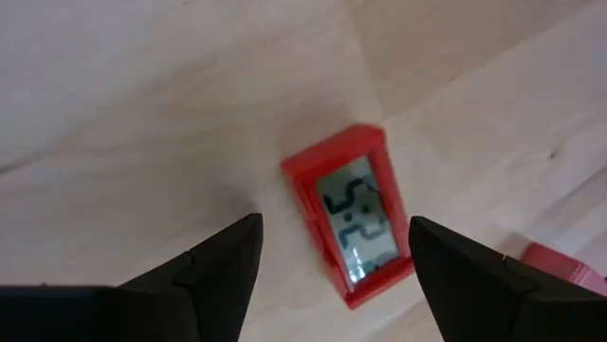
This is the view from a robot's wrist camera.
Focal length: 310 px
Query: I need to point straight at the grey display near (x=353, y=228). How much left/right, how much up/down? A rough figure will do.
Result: 7 millimetres right and 3 millimetres down, roughly.
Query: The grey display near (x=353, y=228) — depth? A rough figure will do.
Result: That's 114 millimetres.
